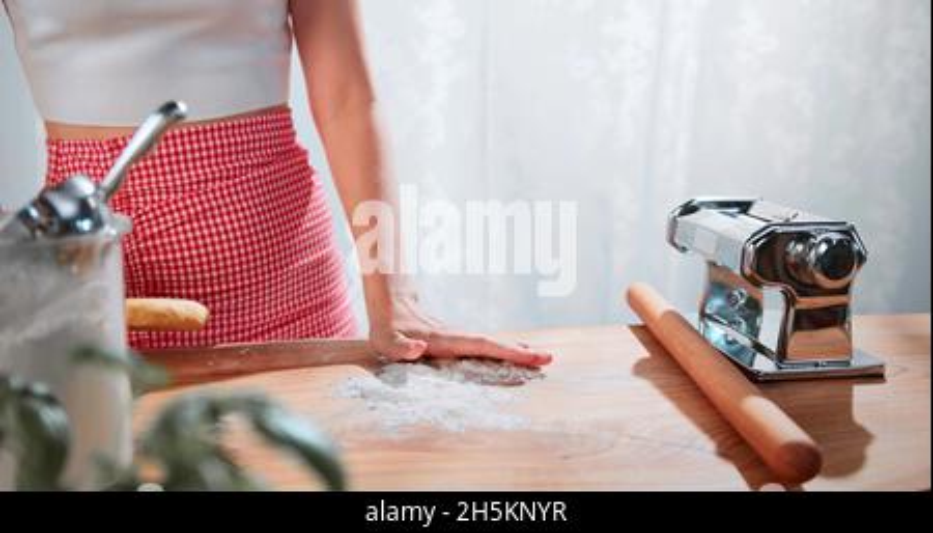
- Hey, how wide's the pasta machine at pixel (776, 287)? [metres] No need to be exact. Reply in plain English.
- That'd be about 0.2 m.
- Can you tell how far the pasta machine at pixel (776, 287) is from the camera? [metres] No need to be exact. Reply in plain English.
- 1.7 m or so.
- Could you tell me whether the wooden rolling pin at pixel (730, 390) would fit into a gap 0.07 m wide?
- Yes
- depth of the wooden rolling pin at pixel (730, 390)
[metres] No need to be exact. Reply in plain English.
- Close to 1.6 m.
